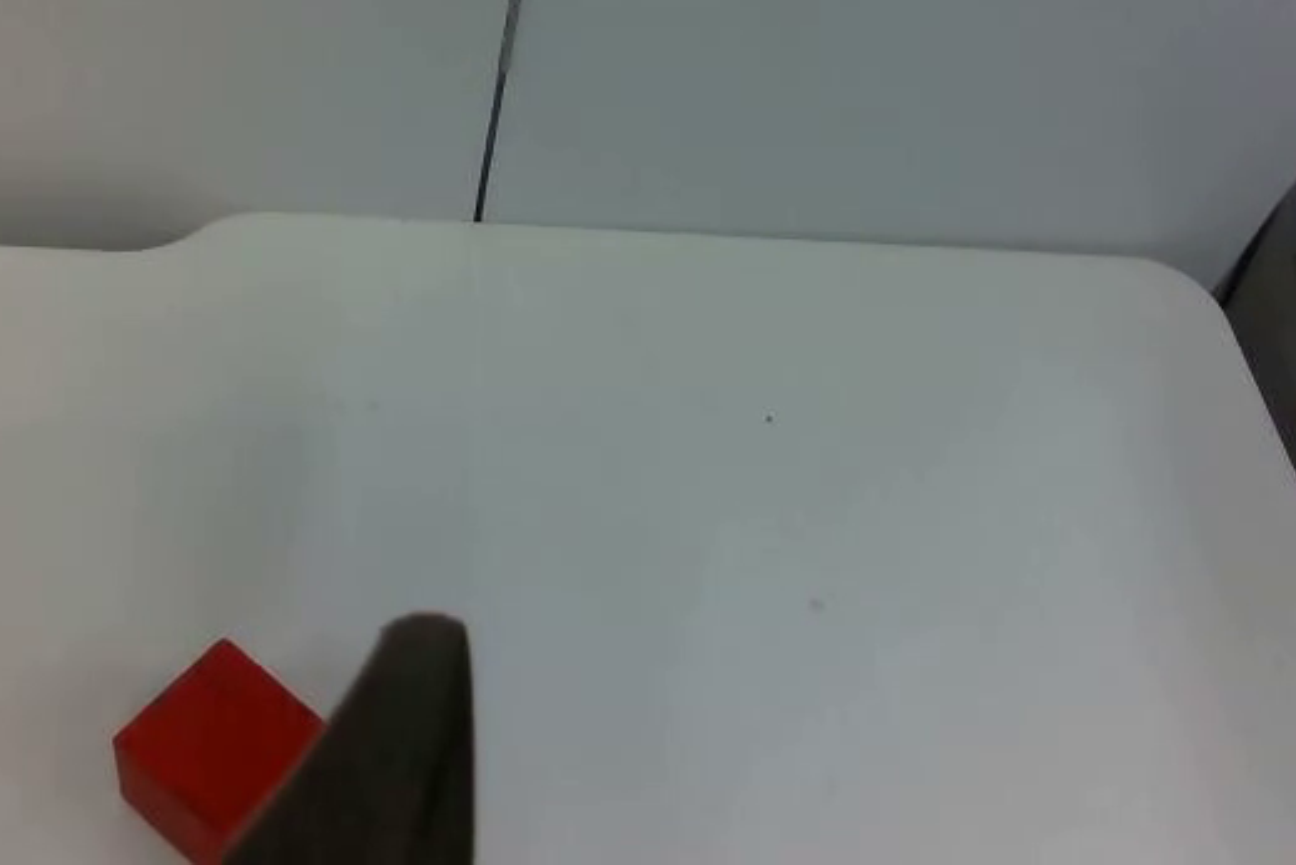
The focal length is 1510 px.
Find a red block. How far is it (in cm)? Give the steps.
Pixel: (215, 746)
Edges: (148, 821), (276, 675)
Span in the image = sqrt((276 - 148)^2 + (821 - 675)^2) = 194 px
Real span: about 6.4 cm
Depth = focal length * real span / span in the image = 1510 * 6.4 / 194 = 49.8 cm
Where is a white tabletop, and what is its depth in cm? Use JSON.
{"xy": [788, 517], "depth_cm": 64.5}
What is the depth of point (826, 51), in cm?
66.5
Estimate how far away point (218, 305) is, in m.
0.677
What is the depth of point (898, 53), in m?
0.670
